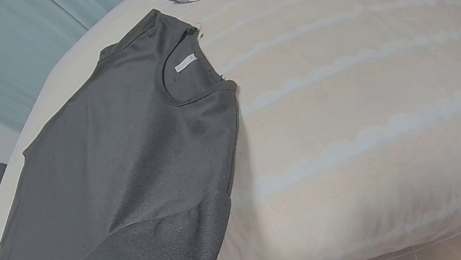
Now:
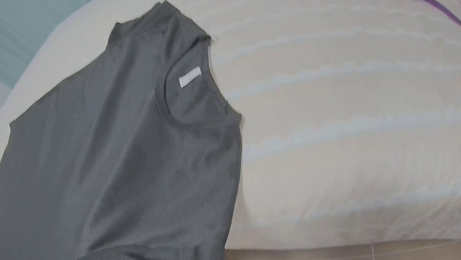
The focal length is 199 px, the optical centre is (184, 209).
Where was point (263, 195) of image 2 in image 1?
[295, 236]
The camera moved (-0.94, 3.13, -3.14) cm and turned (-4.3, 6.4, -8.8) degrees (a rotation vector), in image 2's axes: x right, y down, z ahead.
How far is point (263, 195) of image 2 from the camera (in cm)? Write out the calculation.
Same point in image 1: (295, 236)
Lens distortion: too large to triangulate
Depth by eye ≈ 16.6 cm
